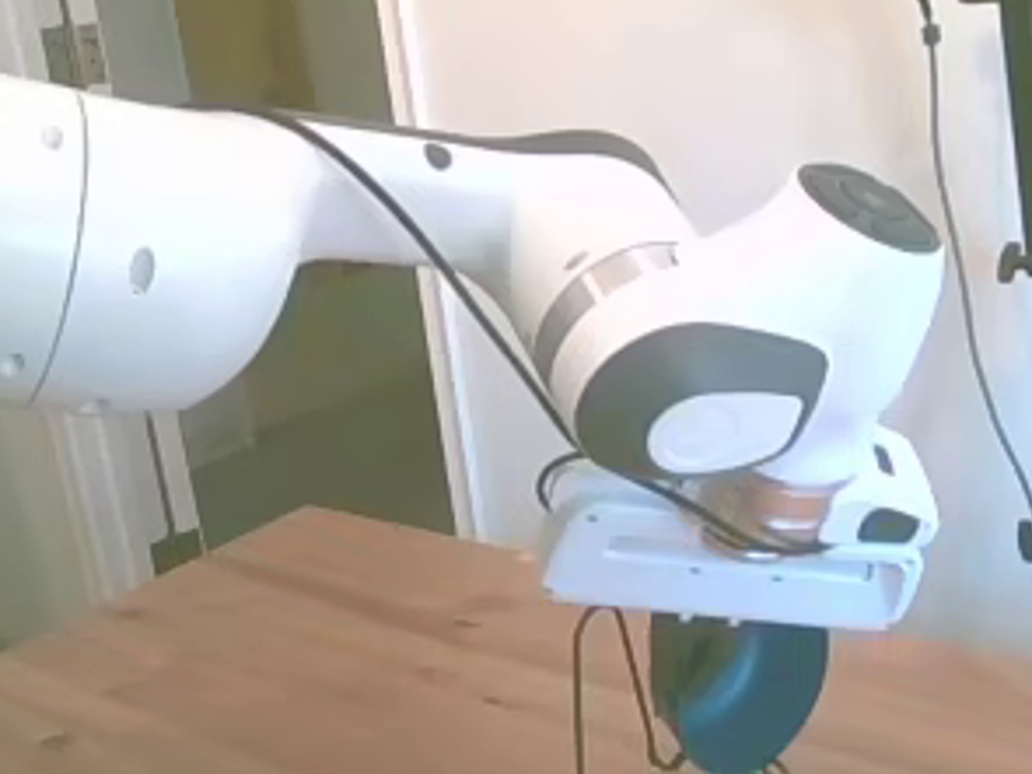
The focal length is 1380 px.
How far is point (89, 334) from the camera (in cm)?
42.6
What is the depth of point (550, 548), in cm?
68.9
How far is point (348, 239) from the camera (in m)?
0.588
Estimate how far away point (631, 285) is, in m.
0.561
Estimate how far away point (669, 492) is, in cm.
68.1
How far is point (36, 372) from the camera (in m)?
0.447
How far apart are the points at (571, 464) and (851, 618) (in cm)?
18.0
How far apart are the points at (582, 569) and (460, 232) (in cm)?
19.1
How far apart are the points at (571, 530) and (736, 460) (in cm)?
12.8
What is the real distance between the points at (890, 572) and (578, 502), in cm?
16.8
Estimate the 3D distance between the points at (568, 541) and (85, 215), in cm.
33.6
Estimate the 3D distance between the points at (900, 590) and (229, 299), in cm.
41.6
